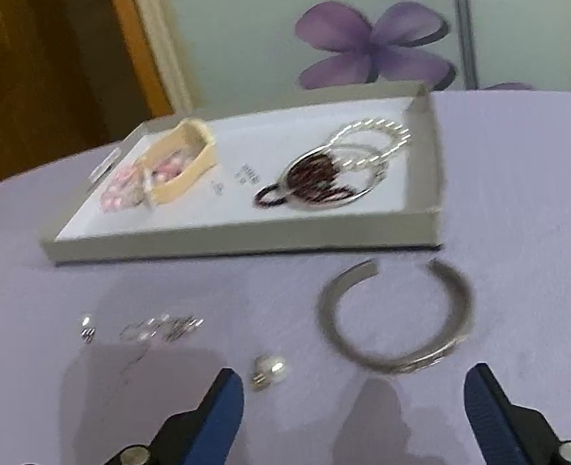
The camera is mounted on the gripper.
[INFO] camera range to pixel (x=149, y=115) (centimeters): 240.8
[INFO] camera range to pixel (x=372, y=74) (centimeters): 68.9
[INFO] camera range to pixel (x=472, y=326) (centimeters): 16.4
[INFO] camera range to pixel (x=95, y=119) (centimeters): 184.8
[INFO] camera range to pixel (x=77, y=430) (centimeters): 17.4
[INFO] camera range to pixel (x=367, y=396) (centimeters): 15.3
